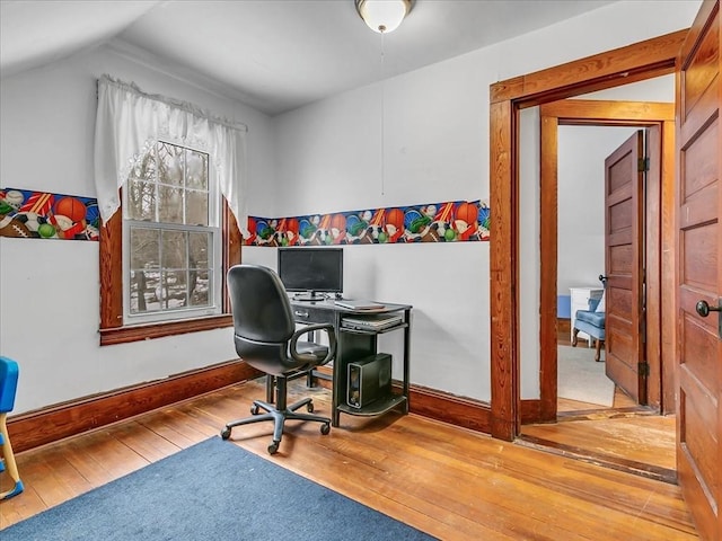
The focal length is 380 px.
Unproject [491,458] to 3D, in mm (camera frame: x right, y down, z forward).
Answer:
(719, 1037, 2096)

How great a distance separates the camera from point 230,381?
3242 millimetres

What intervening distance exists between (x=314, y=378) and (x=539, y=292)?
1939 mm

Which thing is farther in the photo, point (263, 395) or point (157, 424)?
point (263, 395)

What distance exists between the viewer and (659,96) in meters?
2.66

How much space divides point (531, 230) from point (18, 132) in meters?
3.10

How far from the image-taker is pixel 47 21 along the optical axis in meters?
1.61

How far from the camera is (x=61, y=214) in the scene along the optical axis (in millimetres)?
2252

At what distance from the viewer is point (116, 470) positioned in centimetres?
194

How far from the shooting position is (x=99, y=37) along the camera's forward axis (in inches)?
84.8

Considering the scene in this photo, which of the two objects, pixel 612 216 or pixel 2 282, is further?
pixel 612 216

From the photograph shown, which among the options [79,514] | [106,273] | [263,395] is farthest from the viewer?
[263,395]

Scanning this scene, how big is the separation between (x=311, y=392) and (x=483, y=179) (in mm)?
2092

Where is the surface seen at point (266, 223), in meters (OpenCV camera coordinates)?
(-0.89, -0.44, 3.57)

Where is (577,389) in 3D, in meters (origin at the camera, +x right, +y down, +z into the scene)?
(1.84, 1.01, 3.23)

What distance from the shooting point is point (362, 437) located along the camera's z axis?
2328mm

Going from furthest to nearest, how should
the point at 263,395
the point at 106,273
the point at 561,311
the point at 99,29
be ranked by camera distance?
the point at 561,311 > the point at 263,395 > the point at 106,273 > the point at 99,29

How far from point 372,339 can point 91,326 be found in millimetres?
1857

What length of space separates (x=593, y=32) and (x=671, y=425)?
249 cm

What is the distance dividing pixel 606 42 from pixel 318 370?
3.01m

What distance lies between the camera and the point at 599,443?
2.27 m

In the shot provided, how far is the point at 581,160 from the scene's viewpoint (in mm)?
5324

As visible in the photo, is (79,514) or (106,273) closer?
(79,514)
